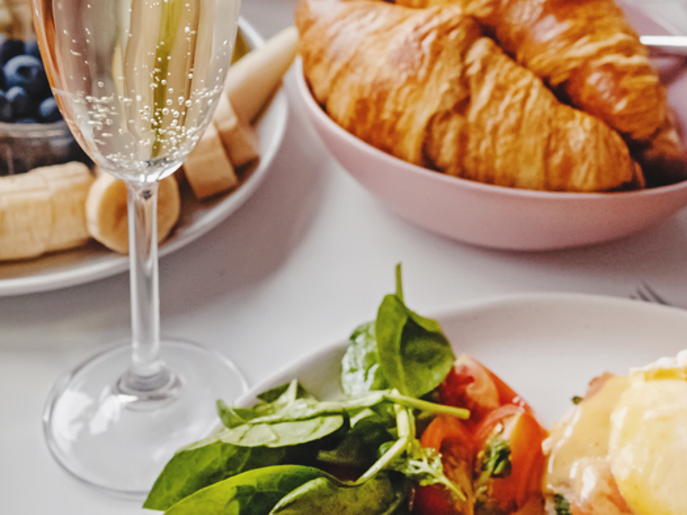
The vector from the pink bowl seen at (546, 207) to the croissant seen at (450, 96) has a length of 0.058m.
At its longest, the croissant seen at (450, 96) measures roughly 0.142m.
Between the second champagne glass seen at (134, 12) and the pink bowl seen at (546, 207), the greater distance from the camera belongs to the pink bowl.
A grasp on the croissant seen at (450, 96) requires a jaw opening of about 0.057m.
